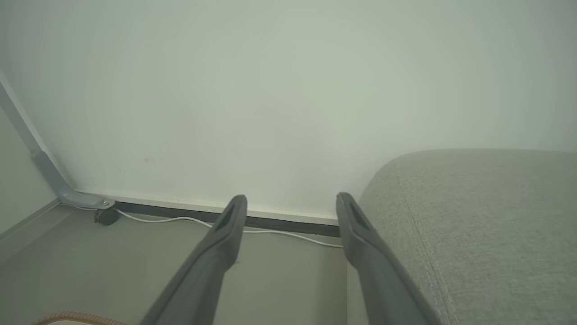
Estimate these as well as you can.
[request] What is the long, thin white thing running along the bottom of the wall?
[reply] It is a white cable.
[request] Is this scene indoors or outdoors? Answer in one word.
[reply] Indoors
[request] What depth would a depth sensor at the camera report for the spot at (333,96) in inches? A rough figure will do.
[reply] 18 inches
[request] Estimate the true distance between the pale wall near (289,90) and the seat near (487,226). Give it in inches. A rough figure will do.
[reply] 15 inches
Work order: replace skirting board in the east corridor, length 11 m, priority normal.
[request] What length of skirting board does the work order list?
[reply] The work order lists a length of 11 m.
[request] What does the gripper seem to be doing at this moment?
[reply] Hovering with its jaws open and empty
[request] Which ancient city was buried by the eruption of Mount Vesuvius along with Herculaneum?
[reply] Pompeii was buried along with Herculaneum in 79 AD.
